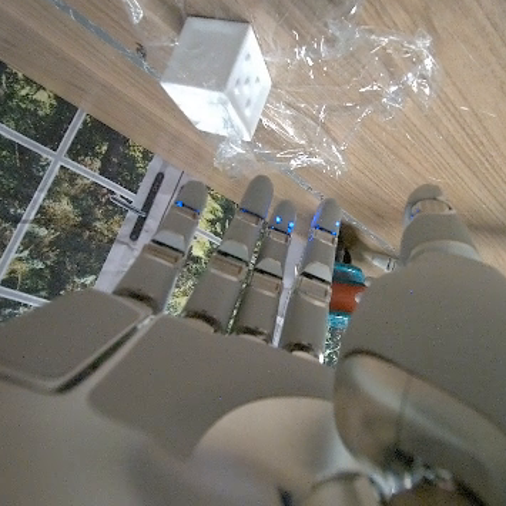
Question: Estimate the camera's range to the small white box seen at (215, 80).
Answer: Close to 21.4 centimeters.

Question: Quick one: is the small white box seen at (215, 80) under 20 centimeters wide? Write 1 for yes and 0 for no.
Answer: 1

